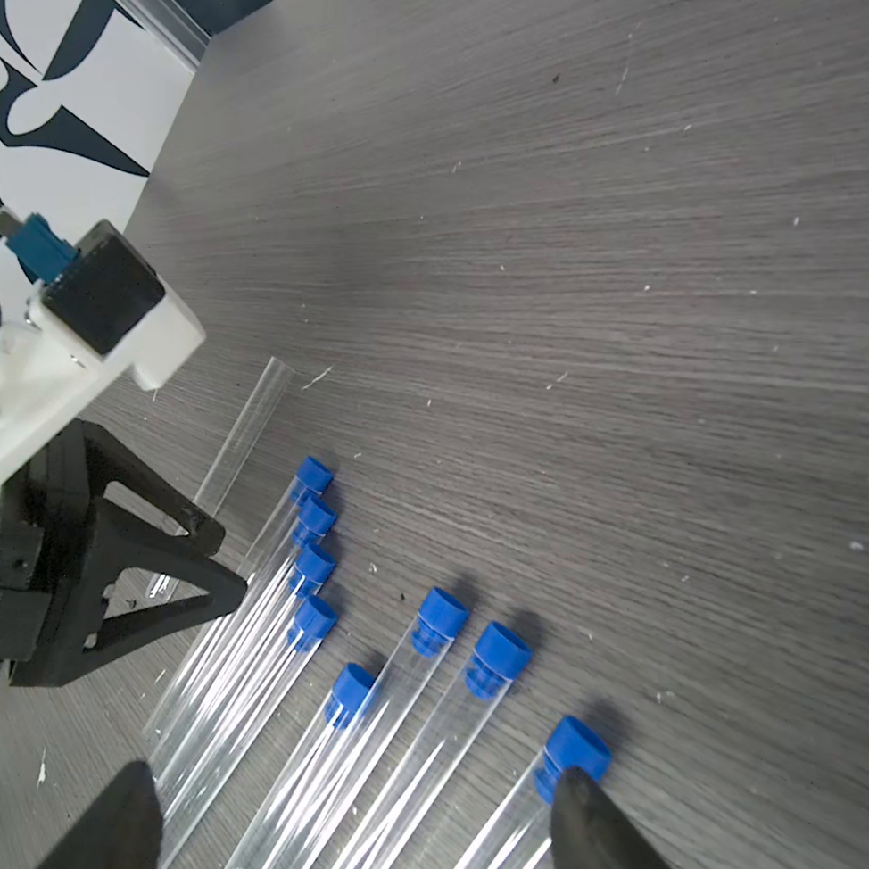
Under 0.05 m from my fingertips to the test tube @ (500, 858)?
Answer:
Nope
What is the Euclidean distance from the gripper fingertips to the blue stopper @ (500, 654)? Tell me briefly.
Answer:
I'd put it at 0.105 m.
